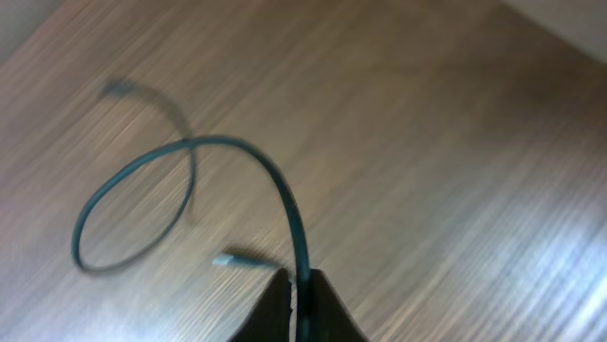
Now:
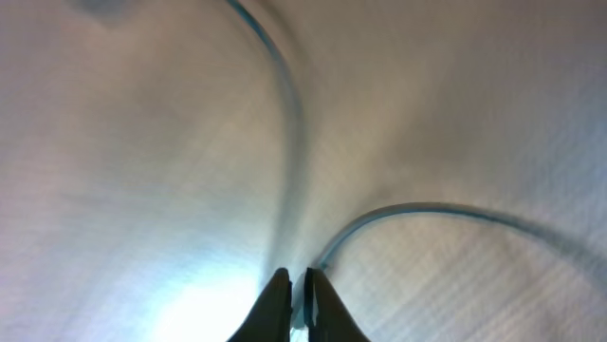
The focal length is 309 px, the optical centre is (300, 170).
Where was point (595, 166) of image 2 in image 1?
[328, 220]
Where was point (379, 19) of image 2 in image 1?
[247, 143]
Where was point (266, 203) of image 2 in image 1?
[179, 229]
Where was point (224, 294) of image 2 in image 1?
[144, 284]
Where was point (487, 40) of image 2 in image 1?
[290, 160]
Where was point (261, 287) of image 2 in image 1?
[168, 278]
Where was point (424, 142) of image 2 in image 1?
[261, 203]
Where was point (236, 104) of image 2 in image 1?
[171, 174]
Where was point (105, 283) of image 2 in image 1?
[60, 279]
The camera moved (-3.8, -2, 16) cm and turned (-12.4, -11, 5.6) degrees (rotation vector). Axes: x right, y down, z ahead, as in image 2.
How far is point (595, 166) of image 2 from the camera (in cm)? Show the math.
Same point in image 1: (328, 220)
Lens distortion: small
Corrected for the turn = (328, 220) rotated by (12.4, 11, -5.6) degrees = (391, 147)
Disparity in x = 391 - 595 = -204 px
Pixels from centre = 391 - 300 = 91 px
Depth = (focal length * move right - pixels from centre * move ahead) / disparity = (309 * (-3.8) - 91 * 16) / (-204) = (-1174.2 - 1456) / (-204) = -2630.2 / (-204) = 12.9 cm
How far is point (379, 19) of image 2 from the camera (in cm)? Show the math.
Same point in image 1: (247, 143)
Lens distortion: small
Corrected for the turn = (247, 143) rotated by (12.4, 11, -5.6) degrees = (300, 77)
Disparity in x = 300 - 379 = -79 px
Pixels from centre = 300 - 300 = 0 px
Depth = (focal length * move right - pixels from centre * move ahead) / disparity = (309 * (-3.8) - 0 * 16) / (-79) = (-1174.2 - 0) / (-79) = -1174.2 / (-79) = 14.9 cm
